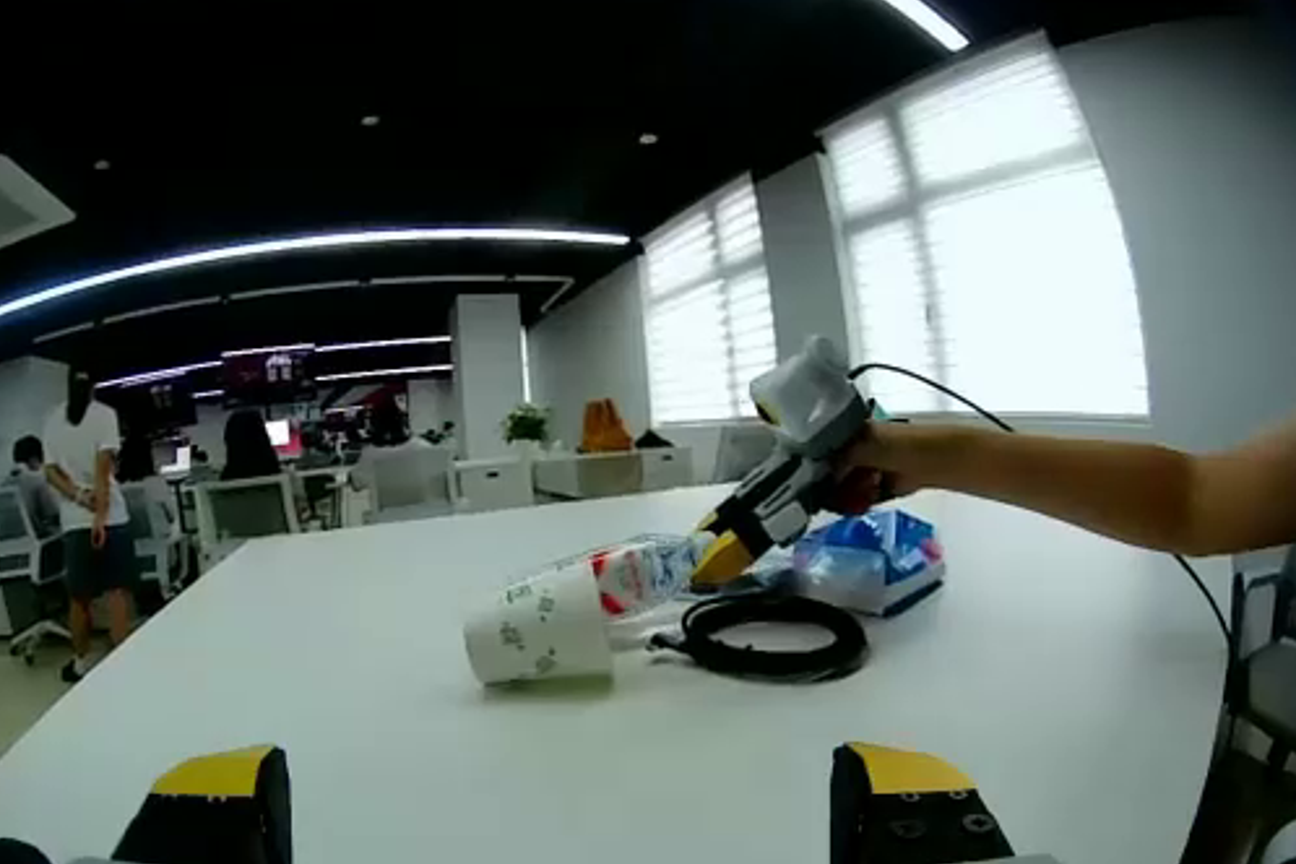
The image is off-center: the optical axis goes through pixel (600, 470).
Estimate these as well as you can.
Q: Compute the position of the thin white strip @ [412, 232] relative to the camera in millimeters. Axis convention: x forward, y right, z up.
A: (4232, -1457, 2212)
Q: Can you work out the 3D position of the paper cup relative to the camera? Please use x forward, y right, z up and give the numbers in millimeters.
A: (320, -25, -85)
